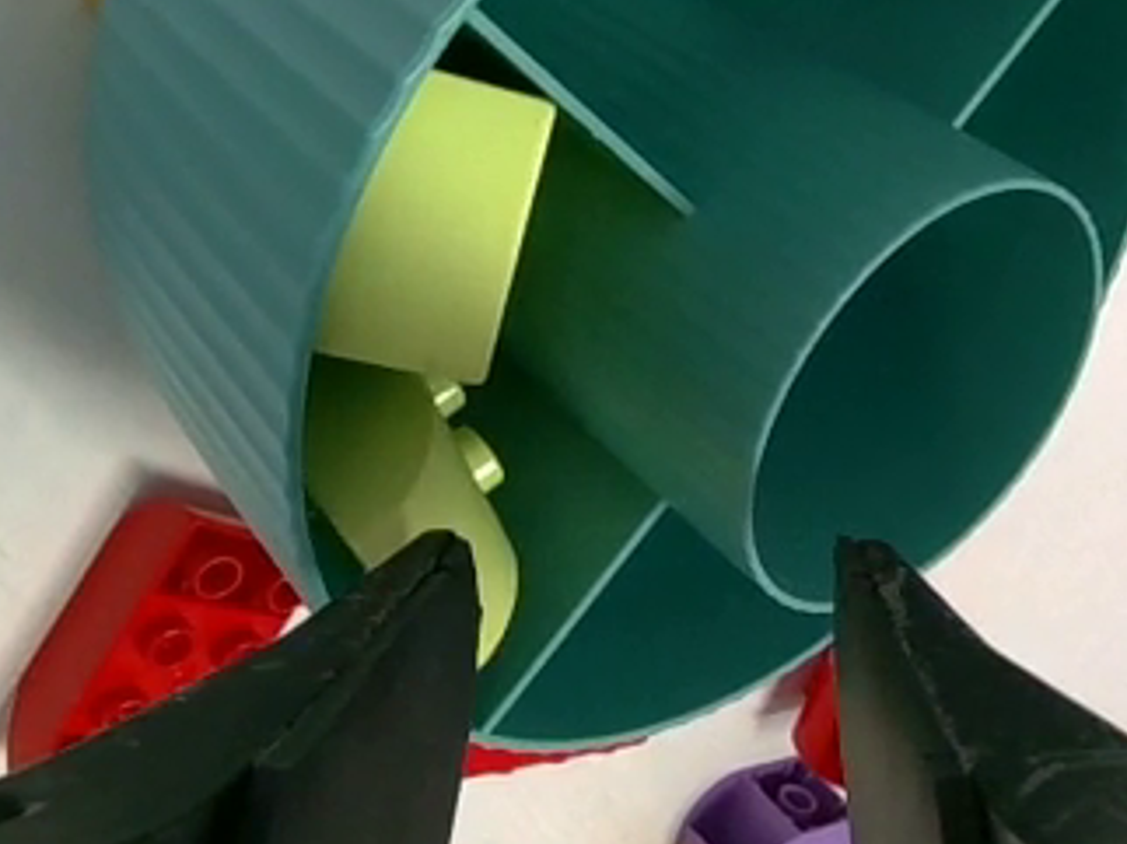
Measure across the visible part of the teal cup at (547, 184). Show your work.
Actual size ≈ 13.4 cm
Edge pixels: (95, 64), (1090, 329)
Size in the image = √((1090 - 95)² + (329 - 64)²) = 1030 px
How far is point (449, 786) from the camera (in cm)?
13.5
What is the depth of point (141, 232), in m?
0.164
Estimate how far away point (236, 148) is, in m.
0.143
